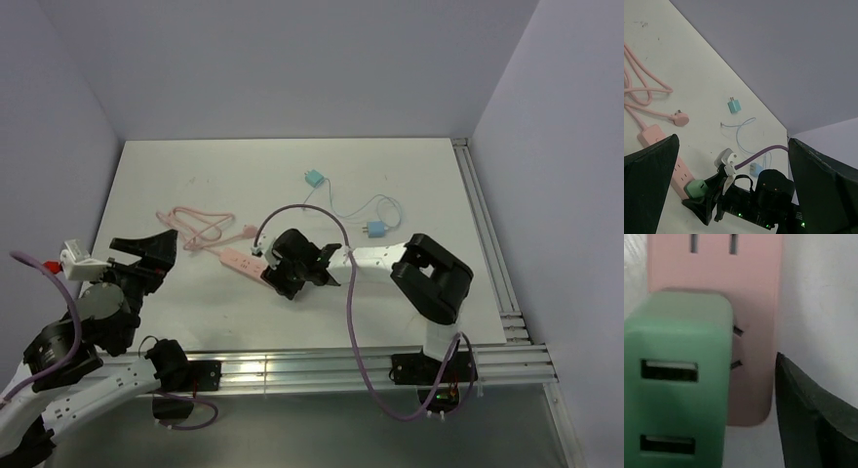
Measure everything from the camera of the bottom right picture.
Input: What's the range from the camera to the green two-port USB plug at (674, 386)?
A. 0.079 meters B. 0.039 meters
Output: A. 0.079 meters
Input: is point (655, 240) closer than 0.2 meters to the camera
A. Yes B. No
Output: A. Yes
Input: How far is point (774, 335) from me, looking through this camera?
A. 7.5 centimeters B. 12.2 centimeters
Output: B. 12.2 centimeters
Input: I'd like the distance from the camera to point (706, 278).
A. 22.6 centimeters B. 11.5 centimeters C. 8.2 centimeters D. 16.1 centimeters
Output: B. 11.5 centimeters
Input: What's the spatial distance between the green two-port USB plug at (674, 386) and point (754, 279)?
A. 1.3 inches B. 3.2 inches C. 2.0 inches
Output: C. 2.0 inches
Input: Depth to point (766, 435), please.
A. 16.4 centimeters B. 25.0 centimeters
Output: A. 16.4 centimeters
